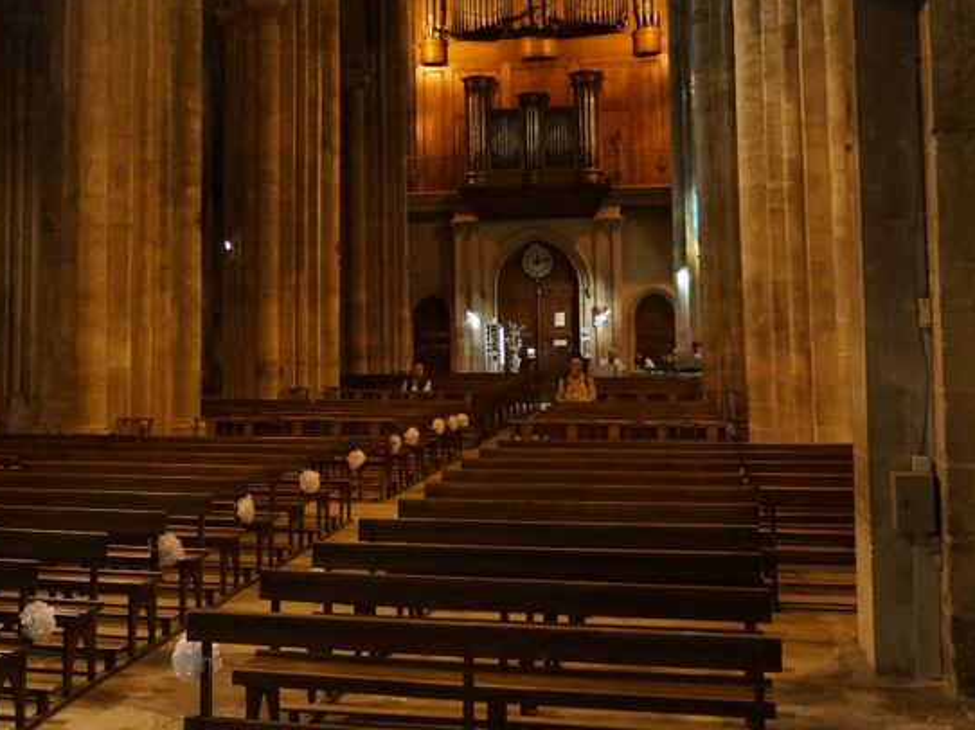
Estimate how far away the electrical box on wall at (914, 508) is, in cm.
606.6
